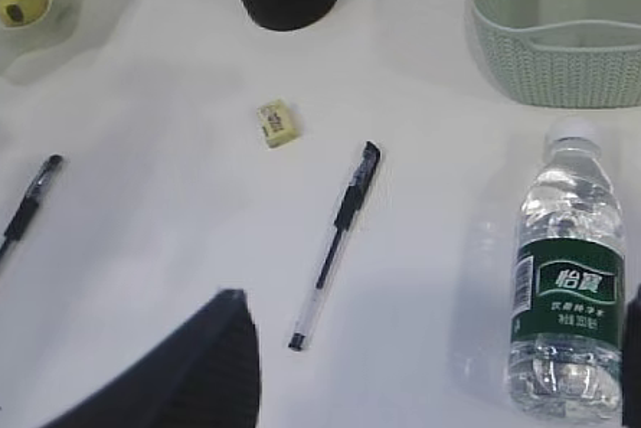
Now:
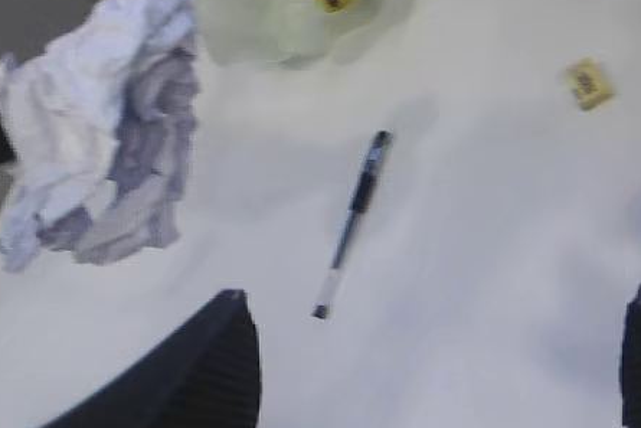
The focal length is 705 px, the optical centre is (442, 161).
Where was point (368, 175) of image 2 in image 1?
[32, 200]
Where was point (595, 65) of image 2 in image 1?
[286, 107]
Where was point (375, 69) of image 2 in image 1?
[57, 92]
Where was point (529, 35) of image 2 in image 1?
[227, 75]
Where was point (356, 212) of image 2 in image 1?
[11, 239]
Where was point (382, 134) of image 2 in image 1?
[55, 159]
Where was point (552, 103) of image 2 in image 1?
[242, 138]
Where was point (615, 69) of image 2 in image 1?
[304, 114]
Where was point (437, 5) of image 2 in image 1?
[136, 36]
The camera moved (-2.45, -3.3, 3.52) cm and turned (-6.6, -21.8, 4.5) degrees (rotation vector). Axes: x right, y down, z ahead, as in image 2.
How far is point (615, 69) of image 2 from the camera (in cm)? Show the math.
Match in image 1: (304, 114)
Lens distortion: small
Corrected for the turn = (304, 114) rotated by (6.6, 21.8, -4.5) degrees = (569, 31)
Disparity in x = 569 − 615 = -46 px
Pixels from centre = 569 − 442 = 127 px
Depth = (focal length × move right − pixels from centre × move ahead) / disparity = (705 × (-2.45) − 127 × 3.52) / (-46) = (-1727.25 − 447.04) / (-46) = -2174.29 / (-46) = 47.3 cm
